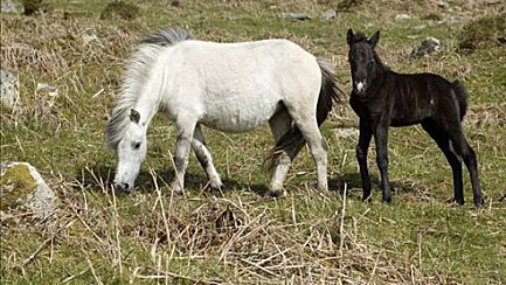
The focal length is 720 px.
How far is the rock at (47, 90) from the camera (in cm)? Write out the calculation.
Edges: (36, 85), (58, 95)
Real size ≈ 43.2 cm
Size in pixels = √((58 − 36)² + (95 − 85)²) = 24 px
Depth = focal length × real size / size in pixels = 720 × 43.2 / 24 = 1296.0 cm
